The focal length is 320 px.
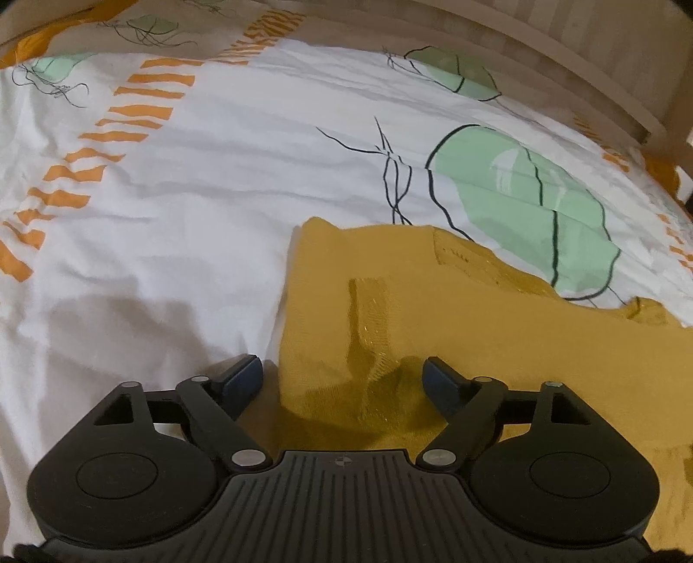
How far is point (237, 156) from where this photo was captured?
23.2 cm

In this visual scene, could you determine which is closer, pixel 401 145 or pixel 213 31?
pixel 401 145

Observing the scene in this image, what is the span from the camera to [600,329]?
187 mm

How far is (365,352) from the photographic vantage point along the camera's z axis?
0.14m

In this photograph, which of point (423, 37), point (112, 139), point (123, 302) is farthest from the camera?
point (423, 37)

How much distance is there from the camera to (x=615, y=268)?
0.25 m

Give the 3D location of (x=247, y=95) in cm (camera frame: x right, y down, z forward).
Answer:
(-9.8, -20.2, 28.1)

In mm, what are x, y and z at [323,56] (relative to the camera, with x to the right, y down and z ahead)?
(-33, -415, 462)

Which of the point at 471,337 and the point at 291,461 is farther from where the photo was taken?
the point at 471,337

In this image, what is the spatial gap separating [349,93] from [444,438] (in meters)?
0.33

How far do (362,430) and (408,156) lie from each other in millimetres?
260

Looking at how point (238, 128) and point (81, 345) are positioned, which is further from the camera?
point (238, 128)

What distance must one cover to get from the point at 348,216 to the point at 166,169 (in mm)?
141

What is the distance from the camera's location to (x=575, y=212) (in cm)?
27.8

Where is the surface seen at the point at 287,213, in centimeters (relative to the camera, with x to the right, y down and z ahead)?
(-3.4, -4.8, 19.8)

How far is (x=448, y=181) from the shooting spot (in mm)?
268

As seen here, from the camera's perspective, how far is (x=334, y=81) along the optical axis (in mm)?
373

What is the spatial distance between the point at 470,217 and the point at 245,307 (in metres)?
0.20

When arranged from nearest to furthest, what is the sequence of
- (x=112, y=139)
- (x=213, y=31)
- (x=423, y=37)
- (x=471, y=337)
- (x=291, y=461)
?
(x=291, y=461) → (x=471, y=337) → (x=112, y=139) → (x=213, y=31) → (x=423, y=37)

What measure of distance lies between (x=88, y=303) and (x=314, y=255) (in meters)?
0.13

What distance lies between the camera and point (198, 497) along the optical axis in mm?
46

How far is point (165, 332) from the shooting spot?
0.13 m

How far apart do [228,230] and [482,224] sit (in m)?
0.20
